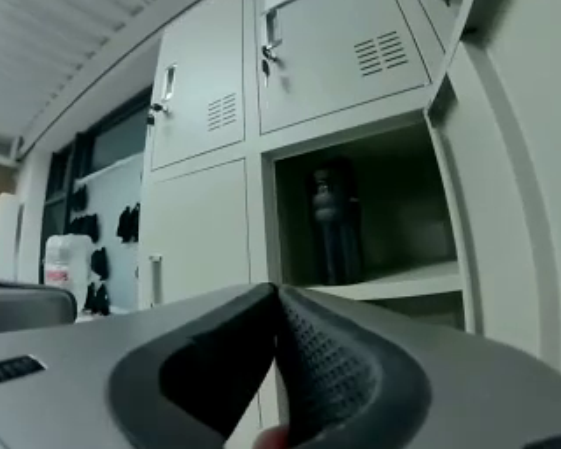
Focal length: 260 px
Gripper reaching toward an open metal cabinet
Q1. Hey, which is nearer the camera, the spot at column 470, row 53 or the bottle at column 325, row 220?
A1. The spot at column 470, row 53

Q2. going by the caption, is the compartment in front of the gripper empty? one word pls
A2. No

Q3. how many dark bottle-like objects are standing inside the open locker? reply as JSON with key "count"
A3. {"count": 1}

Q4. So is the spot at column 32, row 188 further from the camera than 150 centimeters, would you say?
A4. Yes

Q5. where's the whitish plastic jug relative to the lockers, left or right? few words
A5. left of the lockers

